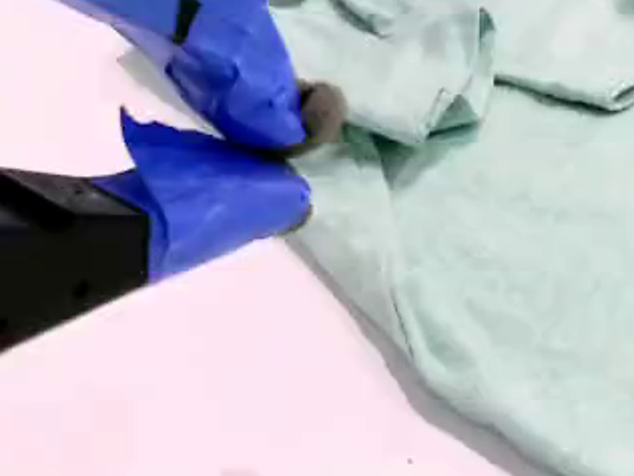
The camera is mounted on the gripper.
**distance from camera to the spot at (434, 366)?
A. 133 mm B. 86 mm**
A.

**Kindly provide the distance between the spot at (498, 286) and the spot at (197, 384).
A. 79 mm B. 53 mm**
B.

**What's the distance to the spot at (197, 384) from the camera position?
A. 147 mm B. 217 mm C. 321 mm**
A.

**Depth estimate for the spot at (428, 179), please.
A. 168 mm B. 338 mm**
A.

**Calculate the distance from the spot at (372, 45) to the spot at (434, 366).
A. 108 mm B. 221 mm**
A.

